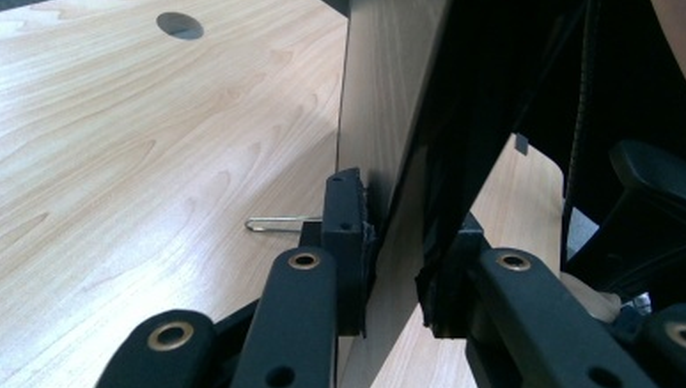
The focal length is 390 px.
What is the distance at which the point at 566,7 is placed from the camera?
4.4 centimetres

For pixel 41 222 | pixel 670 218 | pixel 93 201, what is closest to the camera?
pixel 41 222

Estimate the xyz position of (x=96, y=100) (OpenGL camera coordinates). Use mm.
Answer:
(-210, 80, -328)

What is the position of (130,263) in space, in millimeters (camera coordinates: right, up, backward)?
(-144, -47, -261)

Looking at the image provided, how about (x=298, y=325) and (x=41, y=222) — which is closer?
(x=298, y=325)

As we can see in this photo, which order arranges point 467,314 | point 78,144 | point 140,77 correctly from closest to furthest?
point 467,314, point 78,144, point 140,77

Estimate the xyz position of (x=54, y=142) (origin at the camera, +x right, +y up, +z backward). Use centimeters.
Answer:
(-21.8, 3.9, -29.0)

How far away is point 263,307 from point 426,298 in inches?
1.46

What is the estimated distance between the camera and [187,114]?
14.10 inches

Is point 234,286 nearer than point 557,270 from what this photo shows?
Yes

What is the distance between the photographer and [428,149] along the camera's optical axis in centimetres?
6.3

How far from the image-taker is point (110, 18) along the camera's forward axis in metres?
0.393

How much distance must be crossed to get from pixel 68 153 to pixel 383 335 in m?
0.296

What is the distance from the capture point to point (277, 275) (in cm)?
7.1

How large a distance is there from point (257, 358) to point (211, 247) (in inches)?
9.99

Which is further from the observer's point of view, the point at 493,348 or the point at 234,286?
the point at 234,286

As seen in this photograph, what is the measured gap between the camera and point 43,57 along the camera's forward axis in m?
0.332

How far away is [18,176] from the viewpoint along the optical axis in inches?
10.44

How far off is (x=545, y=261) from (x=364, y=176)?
396 millimetres

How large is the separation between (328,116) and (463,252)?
1.237 feet

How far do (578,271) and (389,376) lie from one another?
0.376 metres

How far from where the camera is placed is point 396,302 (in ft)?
0.292

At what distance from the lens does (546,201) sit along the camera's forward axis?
0.518 meters
